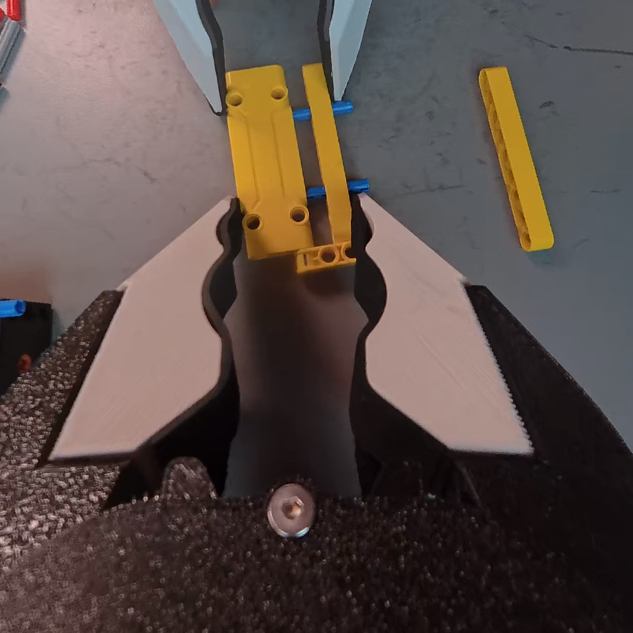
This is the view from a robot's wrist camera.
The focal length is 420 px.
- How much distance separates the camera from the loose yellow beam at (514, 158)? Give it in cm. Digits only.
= 14.3
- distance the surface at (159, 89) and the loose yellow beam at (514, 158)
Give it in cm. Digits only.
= 13.7
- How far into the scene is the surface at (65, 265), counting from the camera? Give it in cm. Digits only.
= 14.7
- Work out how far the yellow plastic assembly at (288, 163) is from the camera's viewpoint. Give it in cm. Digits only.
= 14.3
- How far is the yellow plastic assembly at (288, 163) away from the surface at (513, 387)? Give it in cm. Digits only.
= 10.5
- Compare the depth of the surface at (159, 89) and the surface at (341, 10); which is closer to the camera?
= surface at (341, 10)
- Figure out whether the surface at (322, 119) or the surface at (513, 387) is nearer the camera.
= surface at (513, 387)
